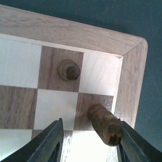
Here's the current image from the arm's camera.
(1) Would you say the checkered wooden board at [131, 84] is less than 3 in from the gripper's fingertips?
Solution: Yep.
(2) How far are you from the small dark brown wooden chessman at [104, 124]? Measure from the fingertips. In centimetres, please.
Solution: I'd put it at 2.3 cm.
